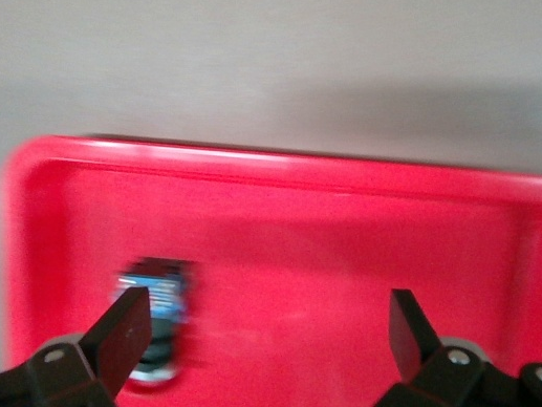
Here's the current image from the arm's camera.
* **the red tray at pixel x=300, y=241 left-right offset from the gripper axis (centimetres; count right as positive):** 1.3
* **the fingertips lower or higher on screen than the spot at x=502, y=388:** higher
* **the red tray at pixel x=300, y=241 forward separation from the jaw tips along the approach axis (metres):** 0.088
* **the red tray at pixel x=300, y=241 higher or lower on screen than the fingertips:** higher
